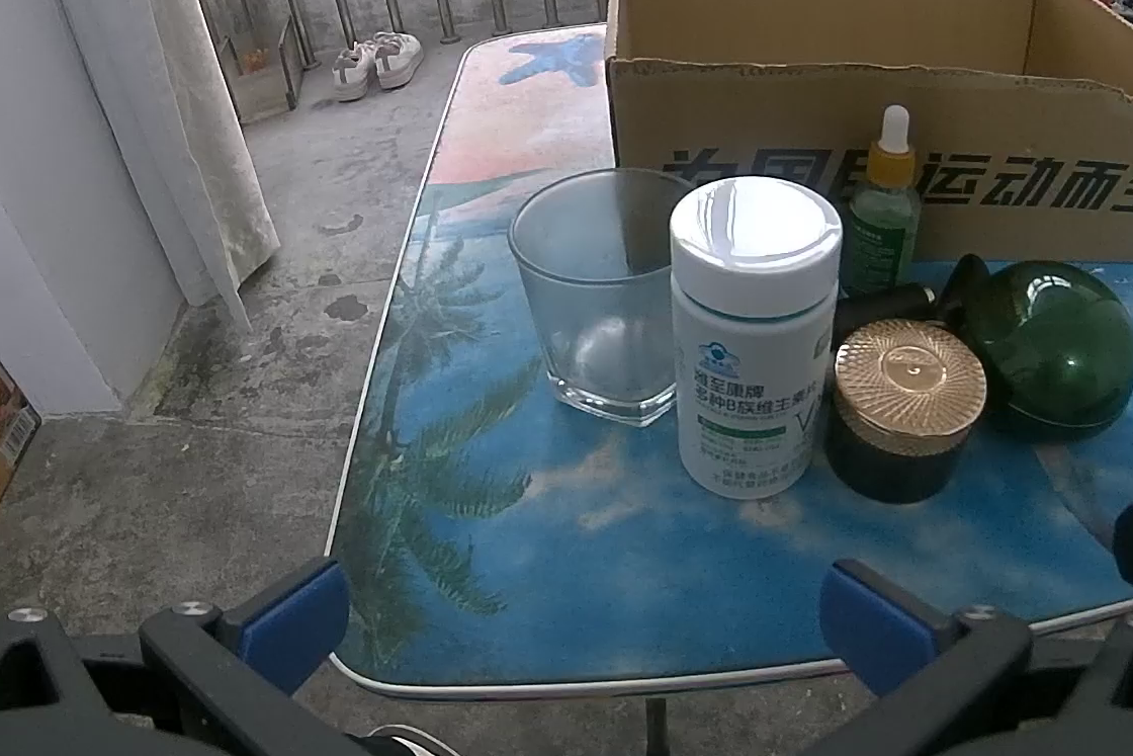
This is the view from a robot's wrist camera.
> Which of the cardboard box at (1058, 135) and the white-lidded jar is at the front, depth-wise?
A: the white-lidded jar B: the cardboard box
A: the white-lidded jar
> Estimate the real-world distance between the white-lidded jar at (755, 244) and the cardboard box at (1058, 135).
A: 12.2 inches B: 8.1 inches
B: 8.1 inches
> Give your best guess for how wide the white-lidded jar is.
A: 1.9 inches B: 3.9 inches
A: 1.9 inches
